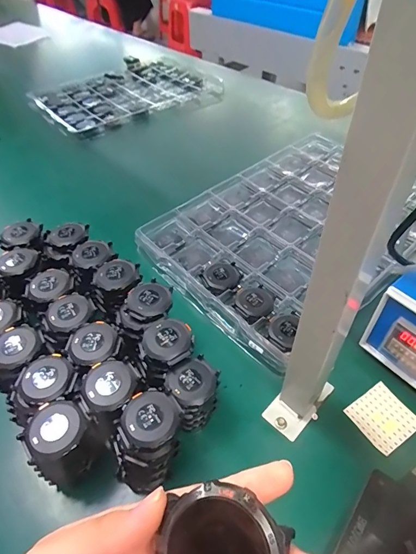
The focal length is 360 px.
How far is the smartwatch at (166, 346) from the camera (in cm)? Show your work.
Edges: (140, 344), (192, 344)
Real size: about 5.2 cm
Apparent size = 192 - 140 = 52 px
Distance from the camera = focal length * real size / apparent size = 360 * 5.2 / 52 = 36.0 cm
